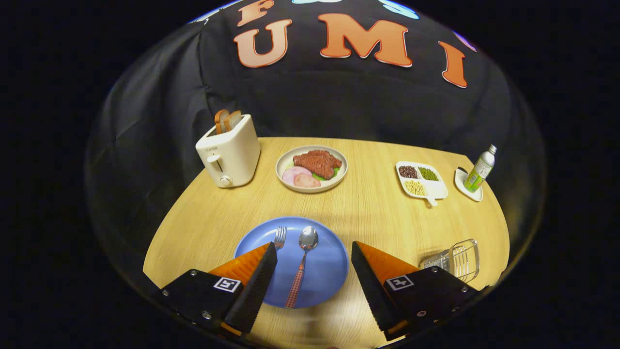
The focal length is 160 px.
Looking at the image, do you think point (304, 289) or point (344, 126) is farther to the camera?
point (344, 126)

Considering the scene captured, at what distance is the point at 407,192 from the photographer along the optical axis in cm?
35.7

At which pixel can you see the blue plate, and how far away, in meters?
(329, 271), 0.230 meters

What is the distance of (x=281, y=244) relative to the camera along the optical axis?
10.96 inches

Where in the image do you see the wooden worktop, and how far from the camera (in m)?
[368, 213], 0.336 m

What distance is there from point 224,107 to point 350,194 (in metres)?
0.806

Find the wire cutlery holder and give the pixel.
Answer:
[457, 259]

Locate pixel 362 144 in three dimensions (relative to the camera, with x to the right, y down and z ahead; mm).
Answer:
(187, -160, 577)

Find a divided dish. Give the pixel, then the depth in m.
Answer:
[421,180], 0.384 m

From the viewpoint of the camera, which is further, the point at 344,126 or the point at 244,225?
the point at 344,126

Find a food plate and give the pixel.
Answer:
(311, 167)

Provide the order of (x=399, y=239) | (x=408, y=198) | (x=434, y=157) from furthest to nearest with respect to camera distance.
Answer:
(x=434, y=157) > (x=408, y=198) > (x=399, y=239)

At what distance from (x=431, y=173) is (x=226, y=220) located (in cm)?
60.4

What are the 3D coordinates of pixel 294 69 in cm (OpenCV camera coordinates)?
(-7.8, -51.7, 48.5)

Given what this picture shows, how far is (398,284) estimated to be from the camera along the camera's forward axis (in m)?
0.060

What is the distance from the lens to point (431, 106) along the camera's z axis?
45.5cm

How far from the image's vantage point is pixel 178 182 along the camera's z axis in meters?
0.688

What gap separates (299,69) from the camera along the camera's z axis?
481 mm

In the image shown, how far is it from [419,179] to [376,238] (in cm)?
25.1

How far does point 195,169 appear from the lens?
742mm

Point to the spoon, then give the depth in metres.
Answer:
(302, 264), 0.244 metres

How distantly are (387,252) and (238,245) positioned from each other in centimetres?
28.5

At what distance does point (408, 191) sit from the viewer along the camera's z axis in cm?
36.1
